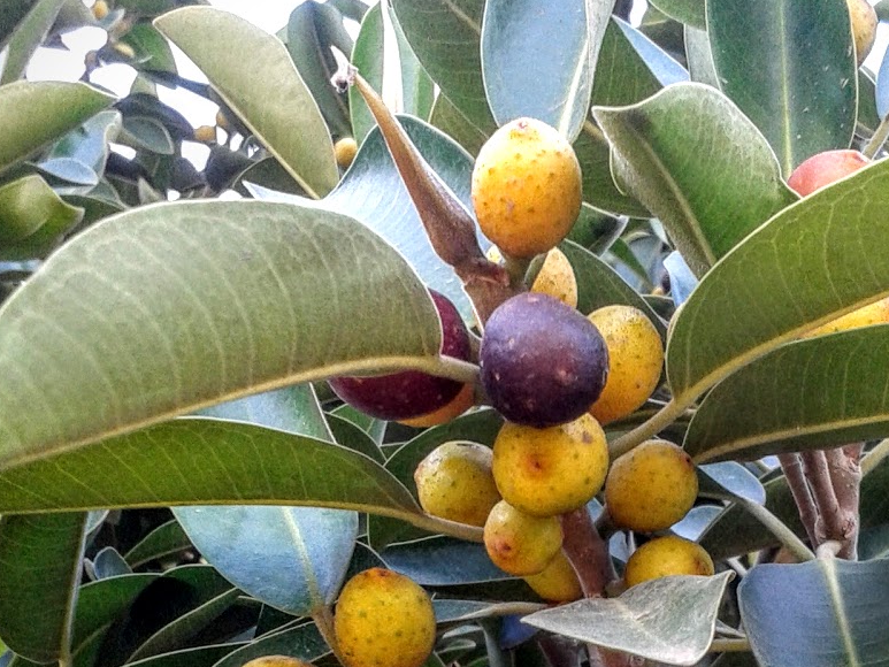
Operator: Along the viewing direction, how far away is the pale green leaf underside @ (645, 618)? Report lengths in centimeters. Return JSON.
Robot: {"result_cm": 23.9}
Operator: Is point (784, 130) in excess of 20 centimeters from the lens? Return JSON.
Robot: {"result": true}
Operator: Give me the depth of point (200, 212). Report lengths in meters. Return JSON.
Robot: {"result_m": 0.197}
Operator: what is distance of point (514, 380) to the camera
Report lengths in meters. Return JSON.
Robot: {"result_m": 0.232}
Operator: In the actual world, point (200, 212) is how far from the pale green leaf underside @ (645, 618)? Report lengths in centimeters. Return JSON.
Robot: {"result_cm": 9.0}
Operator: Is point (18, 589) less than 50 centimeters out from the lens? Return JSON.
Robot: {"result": true}
